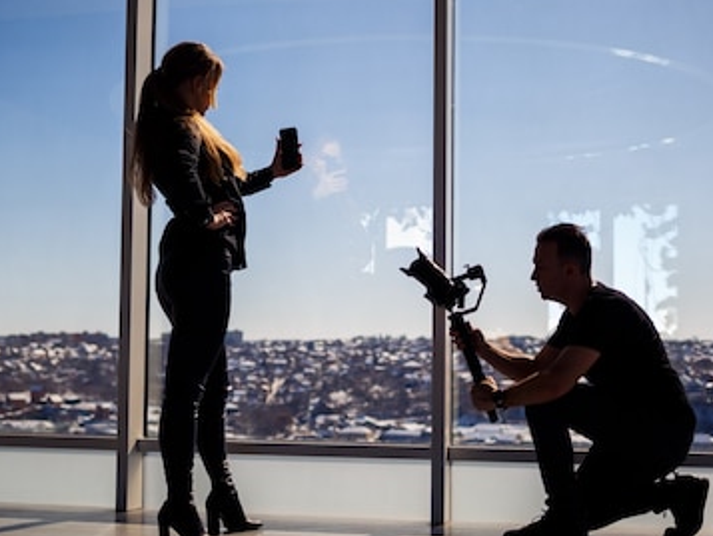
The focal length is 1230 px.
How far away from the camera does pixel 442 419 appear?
4.11 meters

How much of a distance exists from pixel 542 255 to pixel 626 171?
741 millimetres

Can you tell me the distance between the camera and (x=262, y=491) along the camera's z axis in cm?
430

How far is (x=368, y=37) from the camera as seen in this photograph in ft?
14.4

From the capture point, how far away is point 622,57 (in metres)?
4.14

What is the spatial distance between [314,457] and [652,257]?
1349 millimetres

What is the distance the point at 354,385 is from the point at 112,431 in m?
0.93

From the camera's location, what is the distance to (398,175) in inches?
169

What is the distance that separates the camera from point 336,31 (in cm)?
444

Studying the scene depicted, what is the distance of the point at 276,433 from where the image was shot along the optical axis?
4.39 metres

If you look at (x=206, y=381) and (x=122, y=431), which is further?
(x=122, y=431)

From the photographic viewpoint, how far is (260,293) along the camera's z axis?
439cm

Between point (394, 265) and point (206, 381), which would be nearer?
point (206, 381)

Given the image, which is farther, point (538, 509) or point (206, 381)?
point (538, 509)

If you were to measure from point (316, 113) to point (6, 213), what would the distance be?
1.27 m

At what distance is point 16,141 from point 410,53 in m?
1.57

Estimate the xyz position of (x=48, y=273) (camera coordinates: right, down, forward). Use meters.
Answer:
(-1.15, 0.02, 4.61)

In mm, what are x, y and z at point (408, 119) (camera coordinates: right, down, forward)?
(182, -520, 4296)

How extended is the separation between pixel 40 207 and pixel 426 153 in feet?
4.93

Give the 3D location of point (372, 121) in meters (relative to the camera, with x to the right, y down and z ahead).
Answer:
(0.06, -0.52, 4.35)

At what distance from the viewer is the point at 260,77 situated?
4.49 metres
